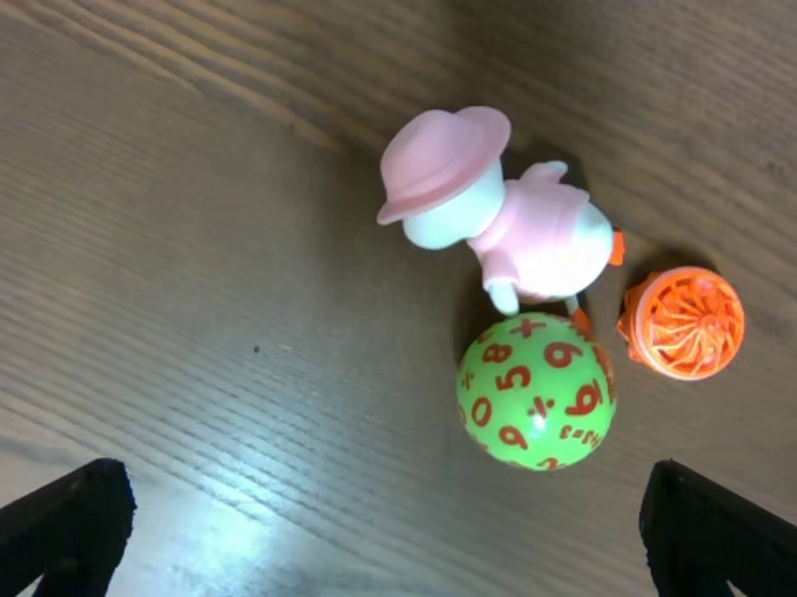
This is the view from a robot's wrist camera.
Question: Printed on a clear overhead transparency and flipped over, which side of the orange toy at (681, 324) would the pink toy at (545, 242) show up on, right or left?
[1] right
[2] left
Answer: 1

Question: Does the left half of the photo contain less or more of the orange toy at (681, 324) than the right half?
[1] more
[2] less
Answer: 2

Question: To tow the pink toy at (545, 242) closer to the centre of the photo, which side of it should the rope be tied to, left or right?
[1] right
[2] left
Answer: 2

